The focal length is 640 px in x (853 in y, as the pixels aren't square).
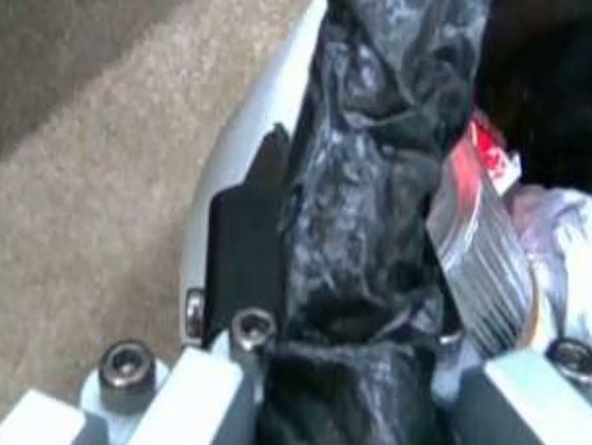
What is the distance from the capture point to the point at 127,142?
0.48m

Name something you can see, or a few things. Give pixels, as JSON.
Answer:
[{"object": "trash bin", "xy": [387, 34]}]

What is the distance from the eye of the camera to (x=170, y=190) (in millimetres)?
481

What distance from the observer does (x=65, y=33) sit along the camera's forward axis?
484 millimetres

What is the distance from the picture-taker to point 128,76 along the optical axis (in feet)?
1.62

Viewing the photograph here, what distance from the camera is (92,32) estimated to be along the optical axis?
493 mm

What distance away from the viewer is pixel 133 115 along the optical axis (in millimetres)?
486

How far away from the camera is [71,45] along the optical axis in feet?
1.58
